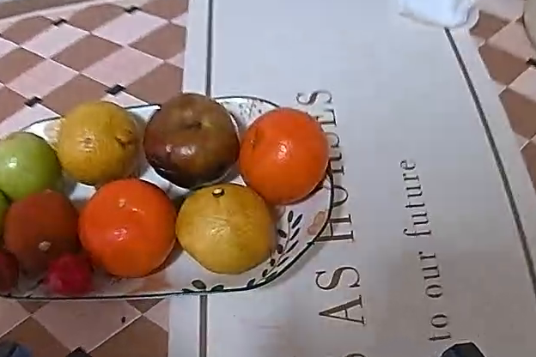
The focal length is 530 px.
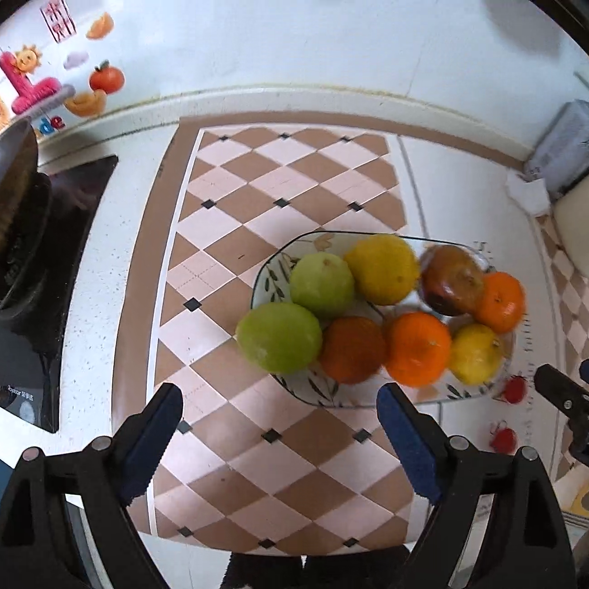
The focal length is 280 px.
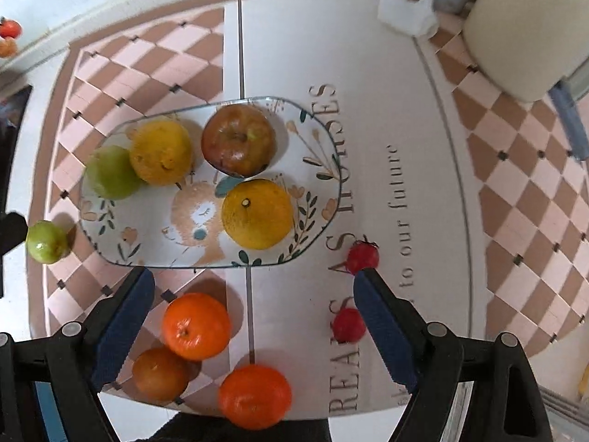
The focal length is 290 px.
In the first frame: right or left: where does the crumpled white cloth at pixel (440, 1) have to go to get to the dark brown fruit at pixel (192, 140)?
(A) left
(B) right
A
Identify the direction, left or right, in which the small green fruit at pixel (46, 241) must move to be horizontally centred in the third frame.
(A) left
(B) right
B
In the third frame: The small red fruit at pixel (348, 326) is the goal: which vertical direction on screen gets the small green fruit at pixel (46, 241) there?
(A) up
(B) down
B
